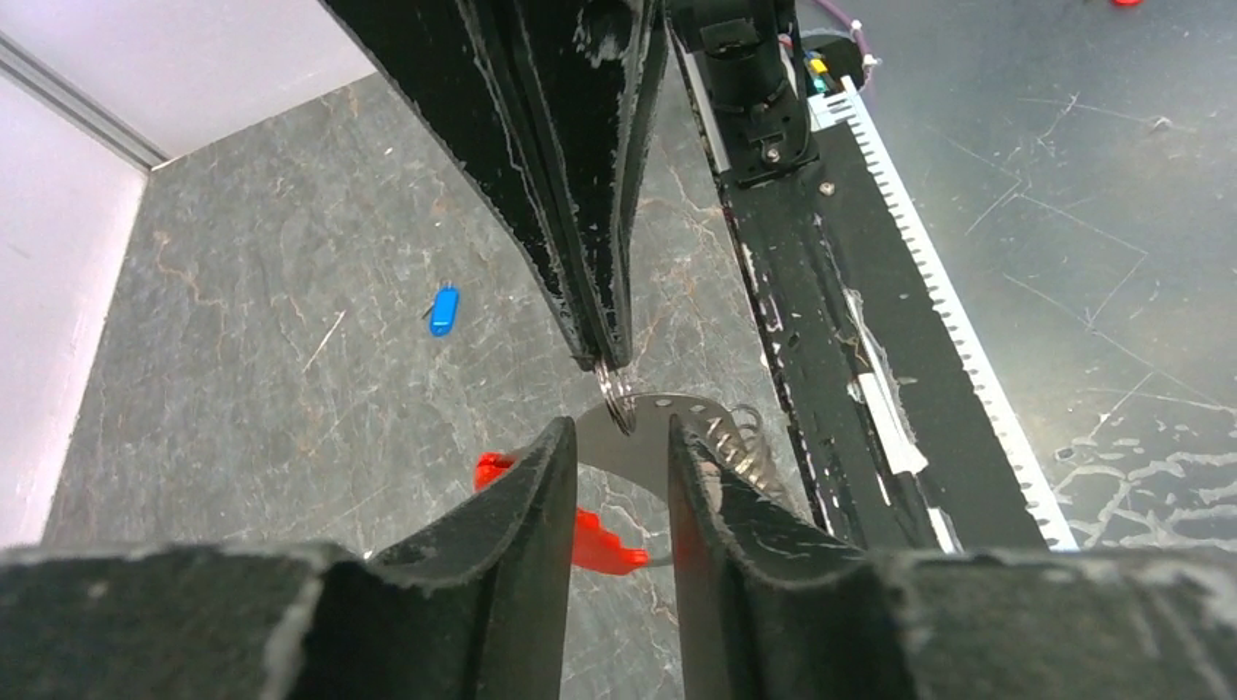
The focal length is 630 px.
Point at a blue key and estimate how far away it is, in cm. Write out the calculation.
Pixel: (444, 309)
Edges: (438, 335), (449, 285)
Apparent size = √((449 − 438)² + (335 − 285)²) = 51 px
Physical size ≈ 4.7 cm
Depth = focal length × physical size / apparent size = 630 × 4.7 / 51 = 58.1 cm
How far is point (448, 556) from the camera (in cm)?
7.4
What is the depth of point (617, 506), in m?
0.437
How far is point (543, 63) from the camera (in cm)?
9.1
